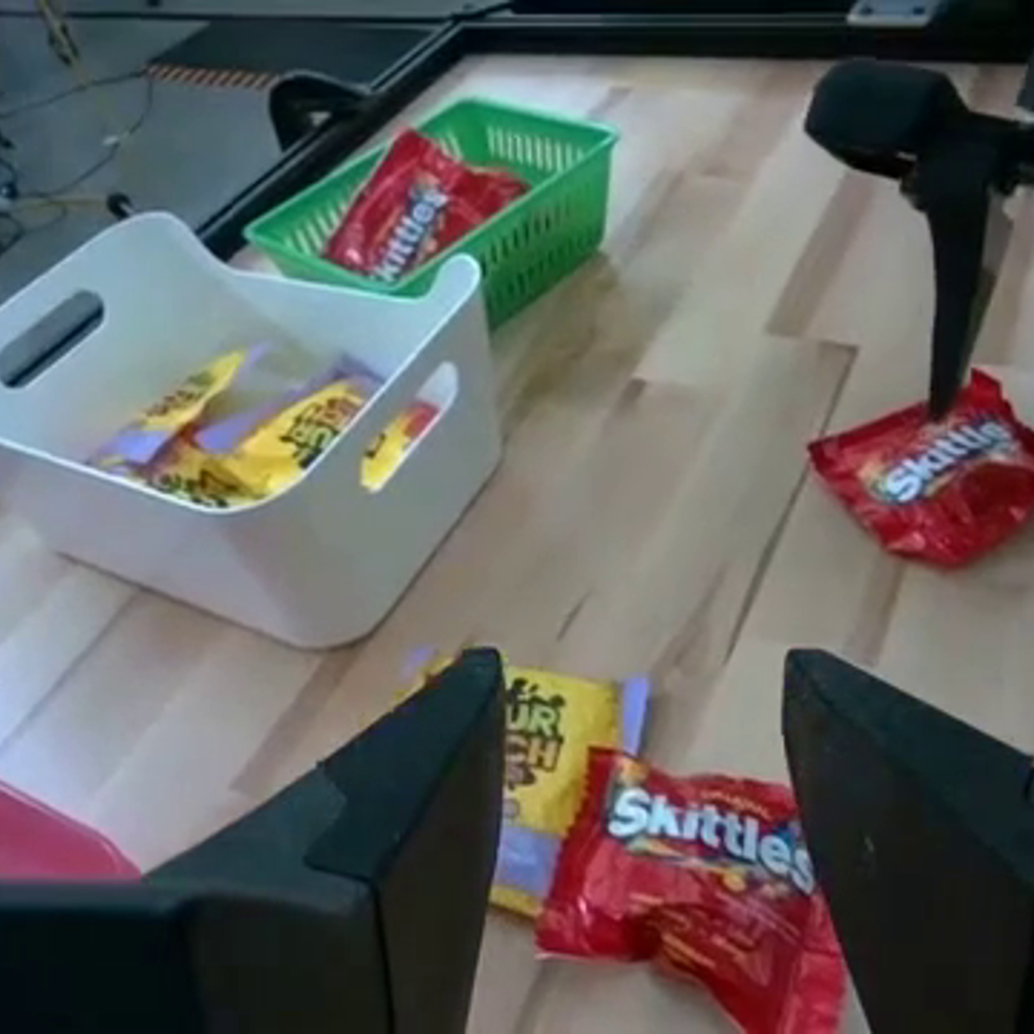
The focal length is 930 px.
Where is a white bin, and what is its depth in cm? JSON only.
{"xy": [303, 561], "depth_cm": 29.0}
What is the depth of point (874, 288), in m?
0.419
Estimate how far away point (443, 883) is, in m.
0.074
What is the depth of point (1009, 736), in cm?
26.5
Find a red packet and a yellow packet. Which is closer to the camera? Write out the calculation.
Red packet: pixel (685, 880), depth ≈ 23.3 cm
Yellow packet: pixel (570, 713), depth ≈ 28.2 cm
Depths: 23.3 < 28.2
Closer to the camera: red packet
